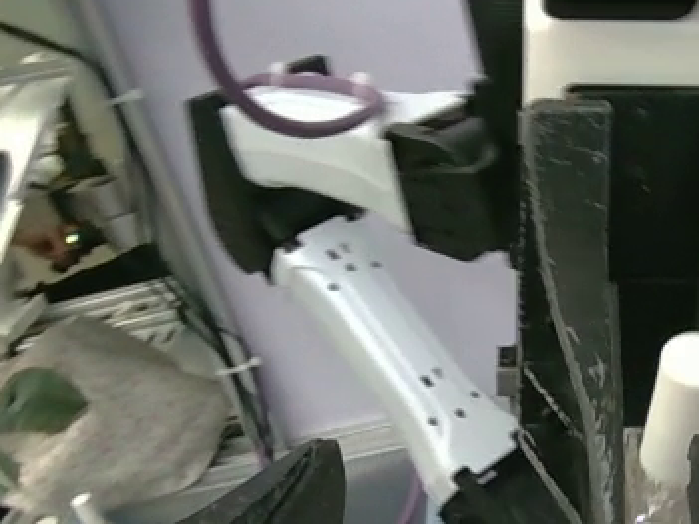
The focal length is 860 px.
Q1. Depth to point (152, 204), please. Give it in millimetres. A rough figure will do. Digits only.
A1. 808

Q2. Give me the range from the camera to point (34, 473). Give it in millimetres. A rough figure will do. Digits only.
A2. 826

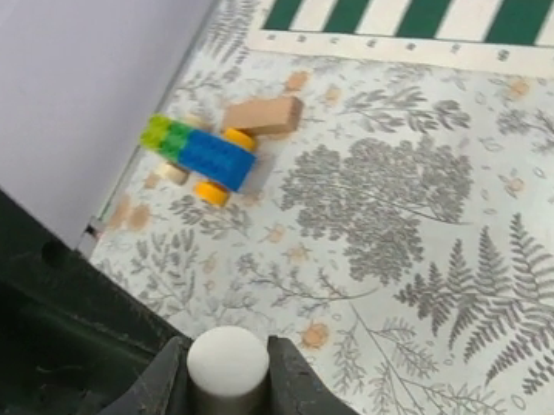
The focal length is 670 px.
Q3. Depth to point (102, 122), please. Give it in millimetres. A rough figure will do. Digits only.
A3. 730

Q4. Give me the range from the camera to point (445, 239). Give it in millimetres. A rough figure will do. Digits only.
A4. 424

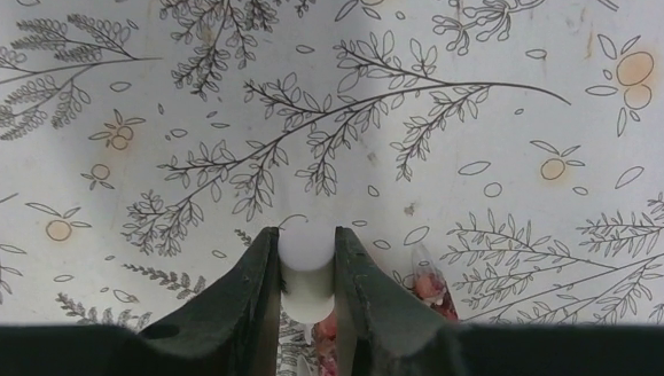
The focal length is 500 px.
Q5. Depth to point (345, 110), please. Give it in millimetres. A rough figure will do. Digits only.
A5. 166

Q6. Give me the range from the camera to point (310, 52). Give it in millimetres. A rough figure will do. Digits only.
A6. 159

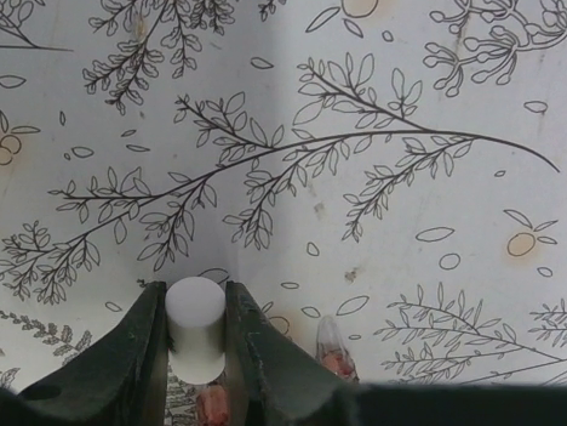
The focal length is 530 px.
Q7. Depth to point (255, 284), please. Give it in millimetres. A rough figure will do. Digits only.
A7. 153

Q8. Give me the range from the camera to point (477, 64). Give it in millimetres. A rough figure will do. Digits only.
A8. 146

